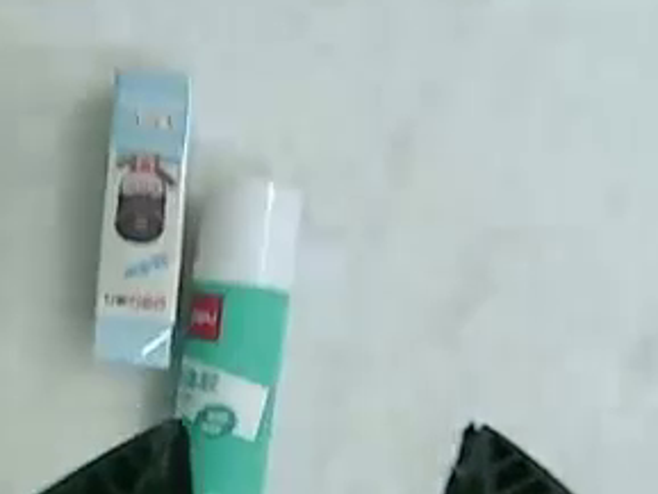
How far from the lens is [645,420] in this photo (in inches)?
9.52

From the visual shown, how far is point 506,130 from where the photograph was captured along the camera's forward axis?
0.244 m

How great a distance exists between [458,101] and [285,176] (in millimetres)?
44

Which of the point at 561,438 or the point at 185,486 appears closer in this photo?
the point at 185,486

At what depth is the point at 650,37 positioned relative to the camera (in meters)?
0.251

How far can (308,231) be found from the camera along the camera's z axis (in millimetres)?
234

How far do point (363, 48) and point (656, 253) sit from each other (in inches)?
3.23

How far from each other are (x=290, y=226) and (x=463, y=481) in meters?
0.103

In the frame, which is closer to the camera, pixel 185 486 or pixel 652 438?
pixel 185 486

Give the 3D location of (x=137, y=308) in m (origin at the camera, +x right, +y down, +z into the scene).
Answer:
(-0.040, 0.013, 0.213)

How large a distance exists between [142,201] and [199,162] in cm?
2.2

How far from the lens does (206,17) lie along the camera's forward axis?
0.776 ft

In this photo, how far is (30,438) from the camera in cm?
22.1

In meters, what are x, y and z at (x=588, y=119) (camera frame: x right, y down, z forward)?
(0.059, -0.029, 0.247)

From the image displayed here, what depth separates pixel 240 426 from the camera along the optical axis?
0.213 meters

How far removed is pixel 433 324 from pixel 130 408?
7.1cm

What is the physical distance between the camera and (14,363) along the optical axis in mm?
222

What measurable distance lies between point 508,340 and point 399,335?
0.025m

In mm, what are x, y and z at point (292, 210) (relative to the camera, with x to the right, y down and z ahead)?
(-8, -8, 223)

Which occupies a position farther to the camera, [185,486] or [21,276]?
[21,276]

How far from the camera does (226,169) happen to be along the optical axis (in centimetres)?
23.3
